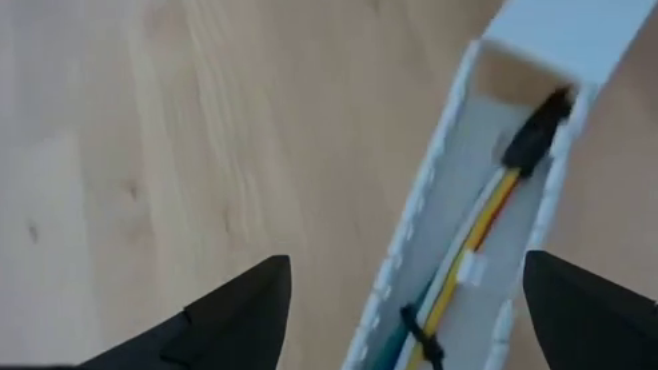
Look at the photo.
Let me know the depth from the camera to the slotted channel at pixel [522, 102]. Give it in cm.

20.3

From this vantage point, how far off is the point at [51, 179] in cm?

27.4

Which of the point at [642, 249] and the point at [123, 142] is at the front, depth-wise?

point at [642, 249]

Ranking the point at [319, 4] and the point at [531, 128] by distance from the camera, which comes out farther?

point at [319, 4]

